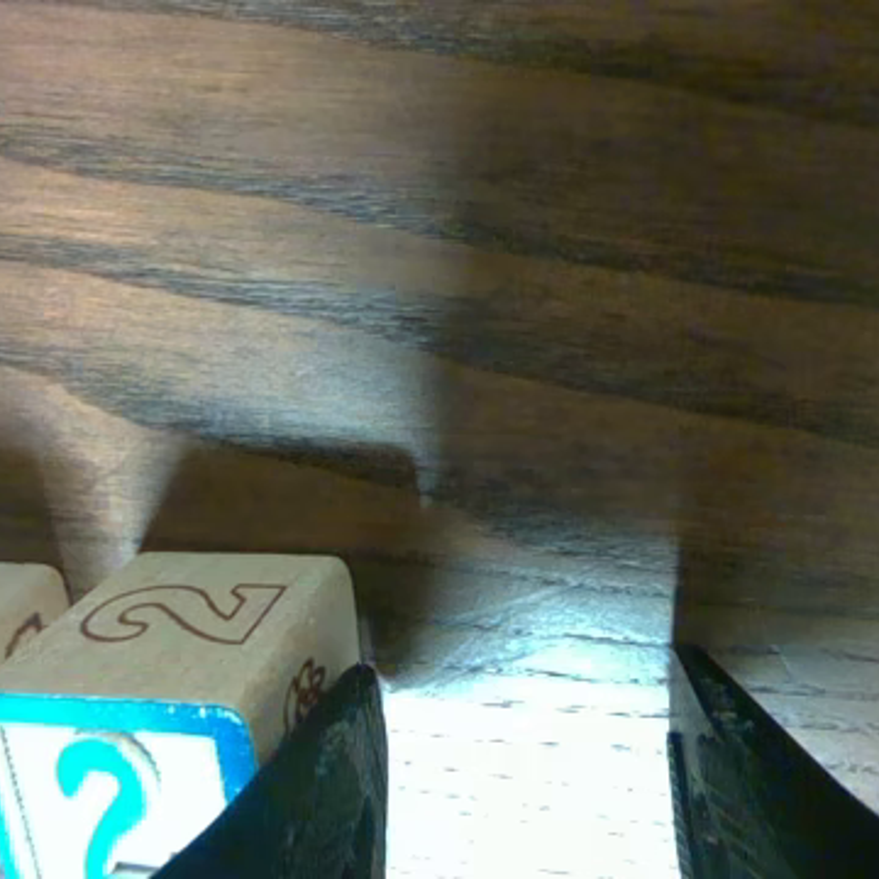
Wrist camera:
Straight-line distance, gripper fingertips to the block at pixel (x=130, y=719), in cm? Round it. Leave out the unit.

4

